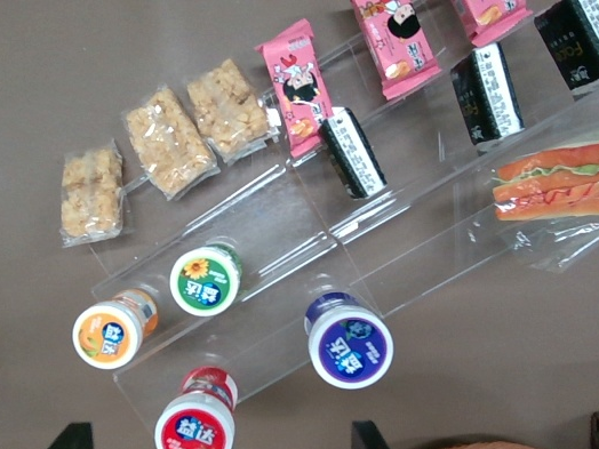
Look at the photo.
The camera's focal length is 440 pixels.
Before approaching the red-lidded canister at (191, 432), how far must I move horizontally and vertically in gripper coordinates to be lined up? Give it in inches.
1.4in left / 2.9in down
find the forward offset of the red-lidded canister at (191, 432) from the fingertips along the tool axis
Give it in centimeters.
14.0cm
